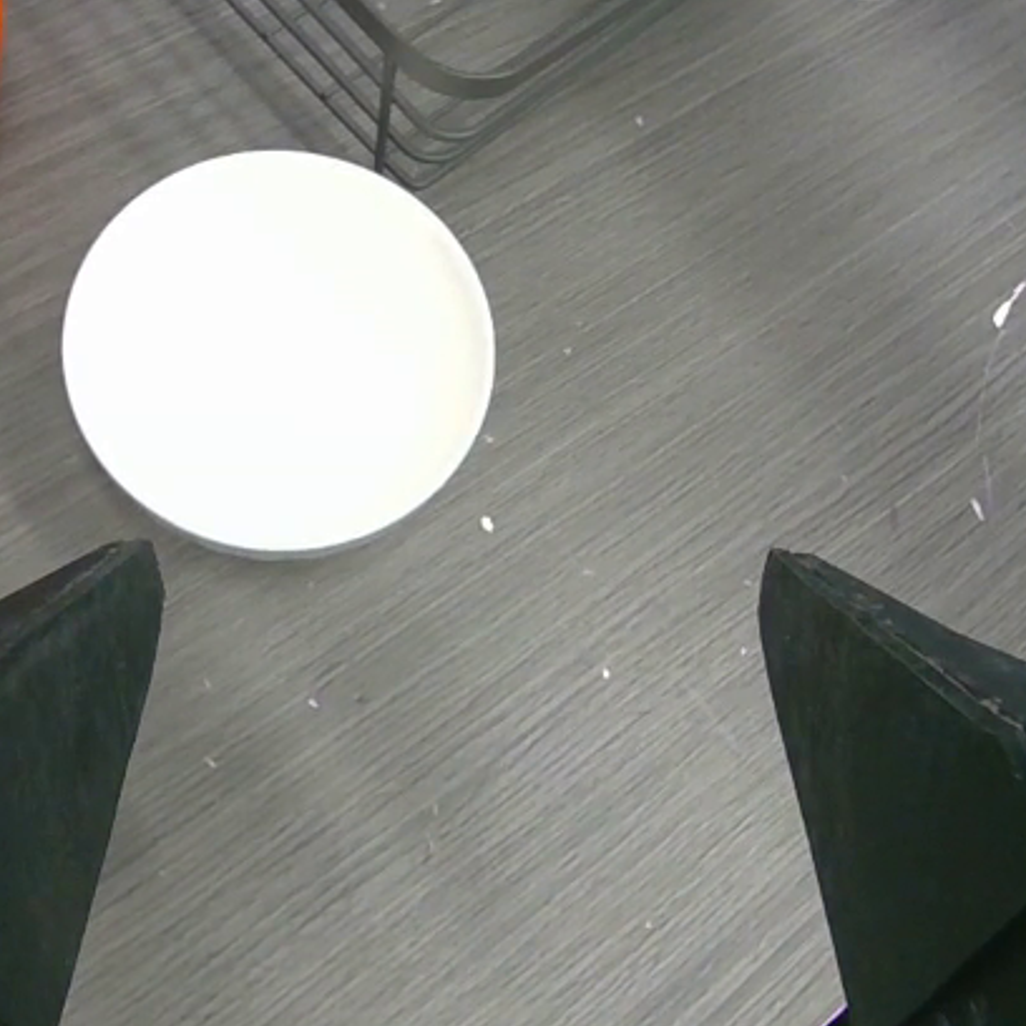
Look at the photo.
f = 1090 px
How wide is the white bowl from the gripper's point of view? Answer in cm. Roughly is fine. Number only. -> 12
